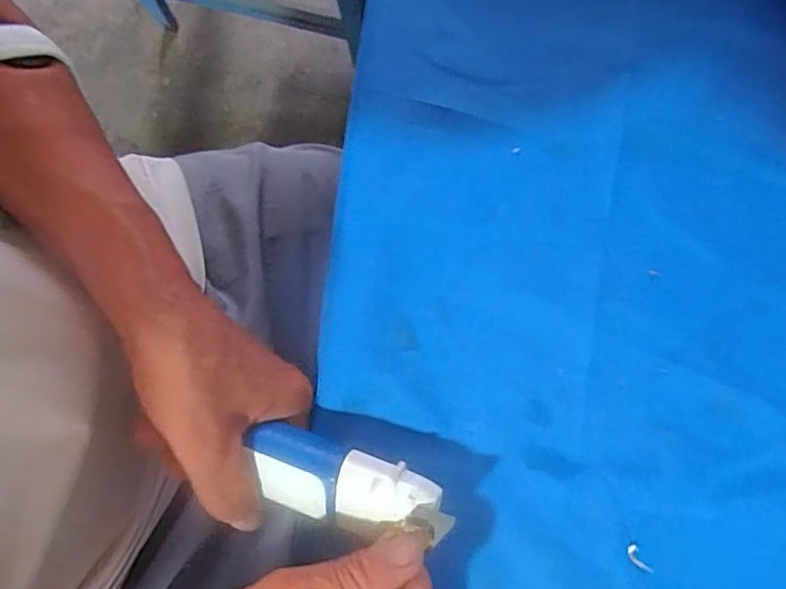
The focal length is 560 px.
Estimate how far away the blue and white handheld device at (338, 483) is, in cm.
26.5
